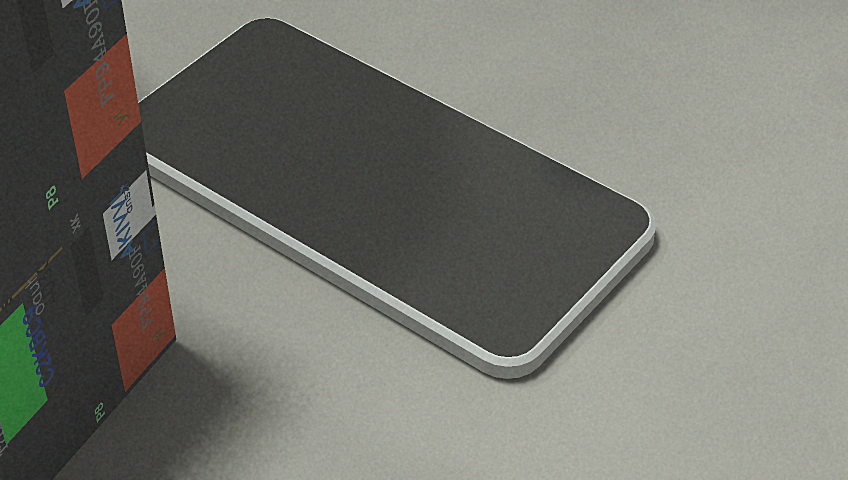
Between the spot at pixel (34,63) and the phone seen at (393,194), the one that comes first in depth is the spot at pixel (34,63).
Measured point to point, the phone seen at (393,194) and the spot at pixel (421,352) are 5.4 centimeters apart.
From the lens, the spot at pixel (597,300) is about 46.2 centimeters away.
From the viewpoint of this photo, the spot at pixel (483,227) is 47.5 centimeters away.
The spot at pixel (421,352) appears at a camera distance of 45.4 centimeters.
Relative to the camera, the spot at pixel (68,139) sits at a depth of 37.5 centimeters.
The spot at pixel (241,180) sits 48.9 centimeters from the camera.
